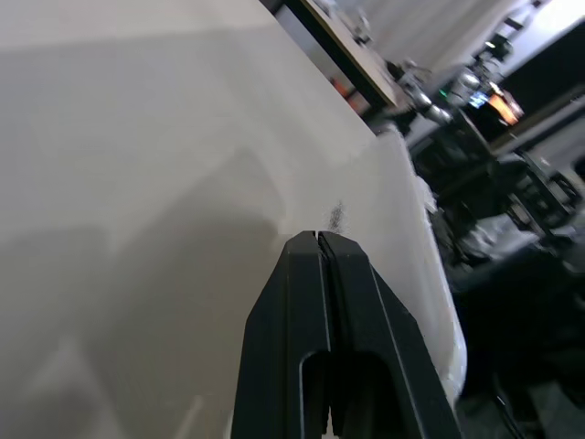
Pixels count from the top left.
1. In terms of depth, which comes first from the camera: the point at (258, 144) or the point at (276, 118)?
the point at (258, 144)
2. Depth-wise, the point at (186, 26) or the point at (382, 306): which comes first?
the point at (382, 306)
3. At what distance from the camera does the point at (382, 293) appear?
0.069 m
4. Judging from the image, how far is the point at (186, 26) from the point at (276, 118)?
0.096 m
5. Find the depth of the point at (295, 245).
0.080 m
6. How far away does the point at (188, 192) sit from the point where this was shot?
0.172 m
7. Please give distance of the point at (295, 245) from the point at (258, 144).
0.178 m
